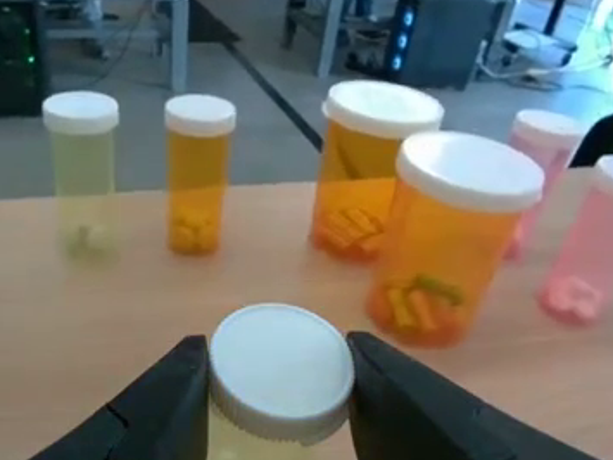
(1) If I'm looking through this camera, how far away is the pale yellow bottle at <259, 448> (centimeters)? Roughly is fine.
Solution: 9
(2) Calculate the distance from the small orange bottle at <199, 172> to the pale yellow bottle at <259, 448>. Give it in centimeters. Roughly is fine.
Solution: 14
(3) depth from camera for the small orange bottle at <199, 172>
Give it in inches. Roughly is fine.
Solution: 8
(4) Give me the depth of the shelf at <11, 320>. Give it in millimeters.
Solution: 182
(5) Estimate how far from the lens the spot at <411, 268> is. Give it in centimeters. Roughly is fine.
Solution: 19
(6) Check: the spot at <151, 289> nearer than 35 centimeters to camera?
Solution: yes
